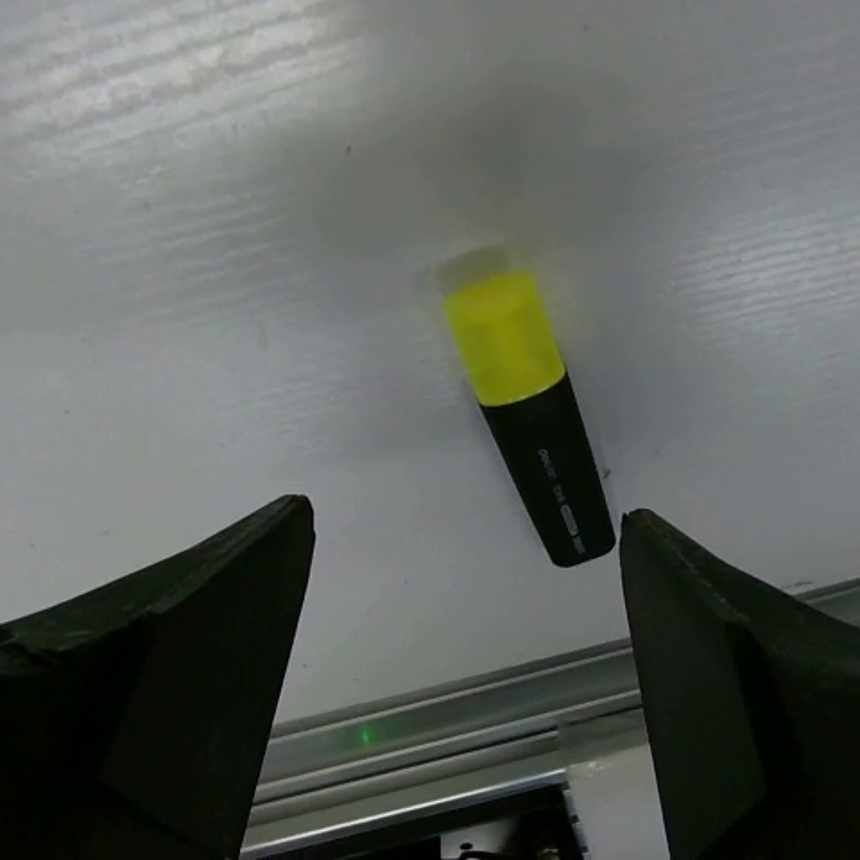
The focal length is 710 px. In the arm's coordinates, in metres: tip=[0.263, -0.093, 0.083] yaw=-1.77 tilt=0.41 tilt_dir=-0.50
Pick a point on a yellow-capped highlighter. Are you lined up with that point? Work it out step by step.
Yellow-capped highlighter: at (520, 380)
Going straight down, the gripper lands at: (442, 379)
Offset right in the image ≈ 0.021 m
Offset up in the image ≈ 0.005 m
Image right, in the arm's axes = (cos(yaw), sin(yaw)) = (cos(-1.77), sin(-1.77)) = (-0.198, -0.980)
Image up, in the arm's axes = (-sin(yaw), cos(yaw)) = (0.980, -0.198)
Move = offset right * image right + offset up * image up = 0.021 * (-0.198, -0.980) + 0.005 * (0.980, -0.198) = (0.001, -0.022) m
New position = tip + move = (0.263, -0.093) + (0.001, -0.022) = (0.264, -0.115) m
Distance to move = sqrt(0.001^2 + (-0.022)^2) = 0.022 m
Lined up (within 0.02 m)? 0.022 >= 0.02, so no
